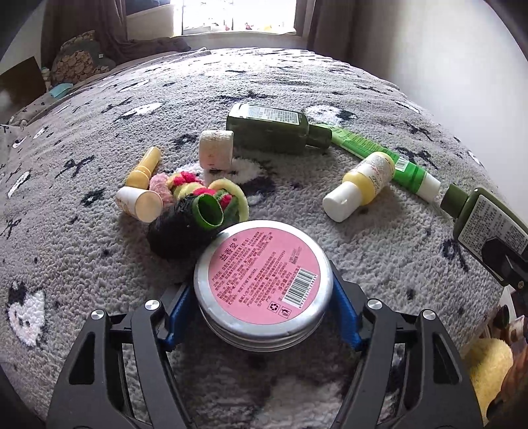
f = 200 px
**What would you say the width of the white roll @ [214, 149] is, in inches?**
1.1 inches

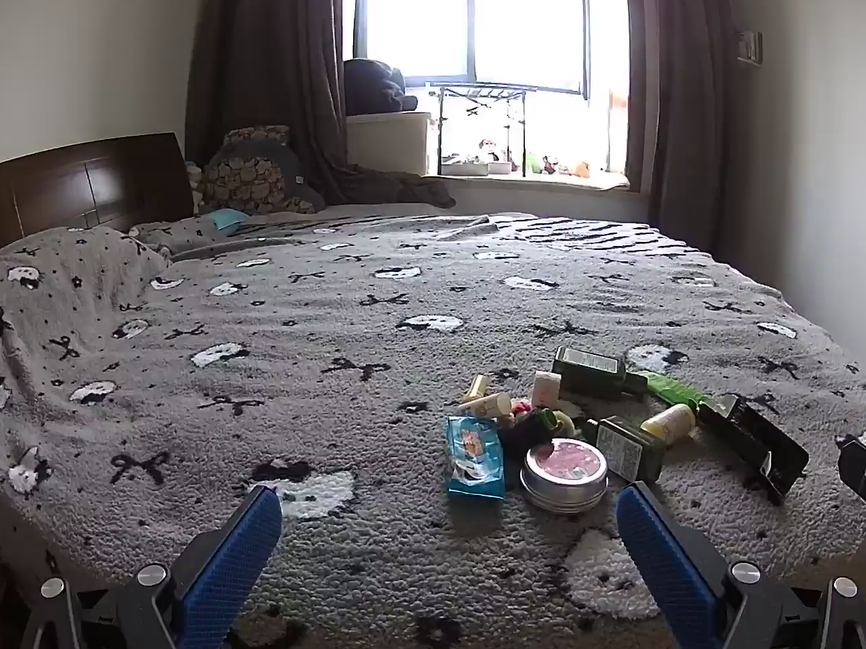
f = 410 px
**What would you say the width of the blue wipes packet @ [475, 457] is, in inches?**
1.7 inches

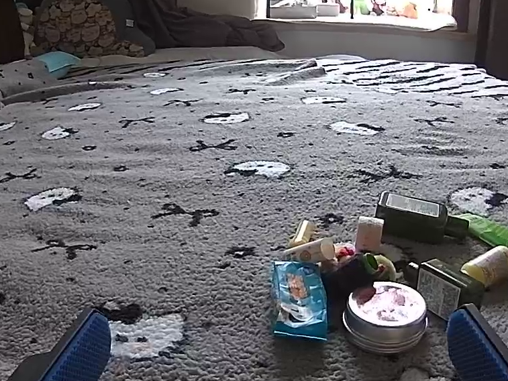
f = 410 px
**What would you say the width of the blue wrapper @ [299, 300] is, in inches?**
1.7 inches

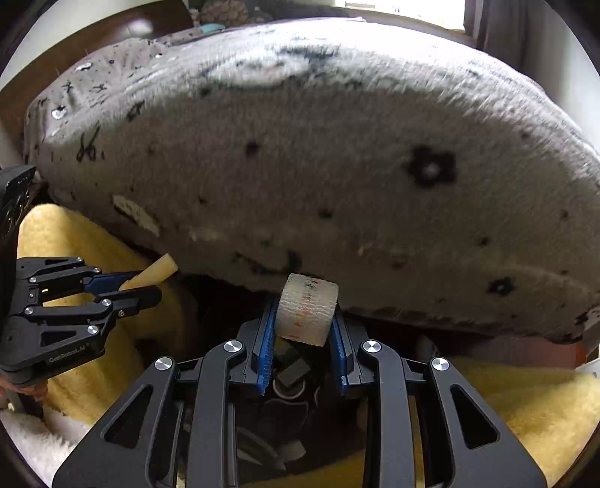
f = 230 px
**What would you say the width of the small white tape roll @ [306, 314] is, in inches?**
1.0 inches

